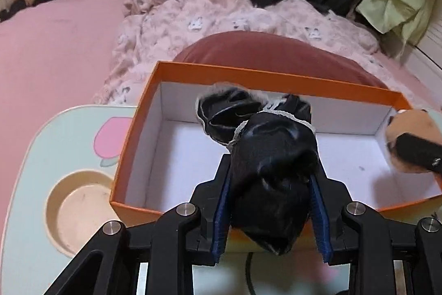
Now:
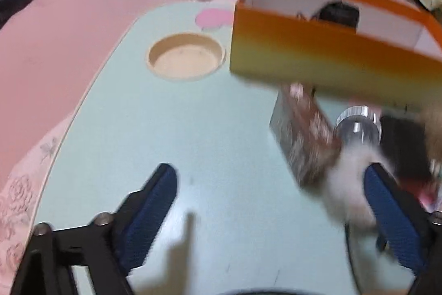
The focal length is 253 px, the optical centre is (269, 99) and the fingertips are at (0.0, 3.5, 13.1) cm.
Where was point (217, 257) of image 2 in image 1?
out of view
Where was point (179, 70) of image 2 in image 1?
[81, 229]
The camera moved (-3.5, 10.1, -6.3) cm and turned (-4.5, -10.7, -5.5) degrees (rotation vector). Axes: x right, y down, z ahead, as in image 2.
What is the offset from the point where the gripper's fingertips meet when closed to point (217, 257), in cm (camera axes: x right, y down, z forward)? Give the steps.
In image 1: out of view, so can't triangulate
Depth ≈ 11.6 cm
Right of the camera ≈ -2.8 cm
Down from the camera ≈ 8.5 cm
Offset = (right, down, depth) - fingertips = (-2.8, 8.5, 11.6) - (0.0, 3.5, 13.1) = (-2.8, 5.0, -1.5) cm
Between the fingers? no
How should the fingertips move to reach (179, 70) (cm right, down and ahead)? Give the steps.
In image 1: (81, 229)
Lens distortion: too large to triangulate
Depth ≈ 21.8 cm
Right of the camera ≈ -8.2 cm
Down from the camera ≈ -2.6 cm
Offset = (right, down, depth) - fingertips = (-8.2, -2.6, 21.8) - (0.0, 3.5, 13.1) = (-8.2, -6.1, 8.7) cm
Between the fingers? no
